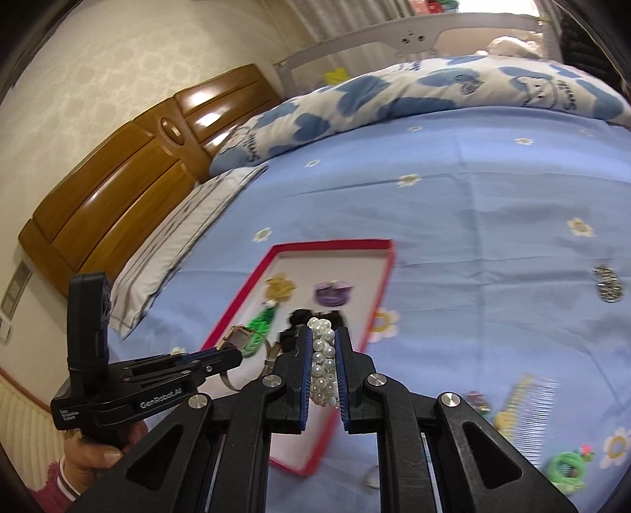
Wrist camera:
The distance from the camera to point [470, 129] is 47.1 cm.
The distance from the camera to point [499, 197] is 29.4 cm.
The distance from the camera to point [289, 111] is 85.1 cm.
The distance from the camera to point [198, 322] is 39.4 cm.
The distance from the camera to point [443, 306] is 23.8 cm.
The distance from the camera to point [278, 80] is 135.7 cm.
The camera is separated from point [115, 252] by 73.1 cm.
